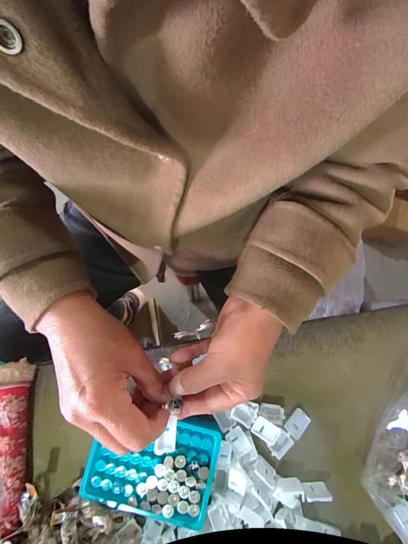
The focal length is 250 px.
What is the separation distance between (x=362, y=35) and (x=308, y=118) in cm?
4.0

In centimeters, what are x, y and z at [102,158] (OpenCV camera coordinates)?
(-7.8, -8.7, 19.4)

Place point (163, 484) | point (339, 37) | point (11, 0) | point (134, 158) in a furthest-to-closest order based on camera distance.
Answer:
point (163, 484), point (134, 158), point (339, 37), point (11, 0)

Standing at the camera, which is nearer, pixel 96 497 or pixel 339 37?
pixel 339 37

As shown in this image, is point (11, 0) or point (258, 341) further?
point (258, 341)

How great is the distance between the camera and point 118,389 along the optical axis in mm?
189

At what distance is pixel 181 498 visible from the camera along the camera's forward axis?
0.840ft

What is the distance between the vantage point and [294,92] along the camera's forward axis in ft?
0.503

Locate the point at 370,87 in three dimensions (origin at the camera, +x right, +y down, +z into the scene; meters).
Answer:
(0.085, -0.094, 0.129)

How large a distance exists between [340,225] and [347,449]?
24.9cm

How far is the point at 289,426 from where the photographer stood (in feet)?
0.924

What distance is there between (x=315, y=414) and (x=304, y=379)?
0.040 meters

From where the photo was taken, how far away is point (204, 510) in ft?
0.836

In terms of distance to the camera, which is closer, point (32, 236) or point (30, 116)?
point (30, 116)

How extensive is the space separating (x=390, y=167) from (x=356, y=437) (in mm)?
284

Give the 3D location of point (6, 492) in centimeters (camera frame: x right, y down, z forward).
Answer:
(-20.8, 23.2, 26.6)

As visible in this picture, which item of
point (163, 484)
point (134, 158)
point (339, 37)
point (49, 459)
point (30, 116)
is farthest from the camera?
point (49, 459)

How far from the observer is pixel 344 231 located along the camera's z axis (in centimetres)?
23.0

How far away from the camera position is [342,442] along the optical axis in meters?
0.284

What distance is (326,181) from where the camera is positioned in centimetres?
23.9

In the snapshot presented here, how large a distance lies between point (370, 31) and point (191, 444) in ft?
1.133

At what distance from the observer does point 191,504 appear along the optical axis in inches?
10.01

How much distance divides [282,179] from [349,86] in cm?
6.0
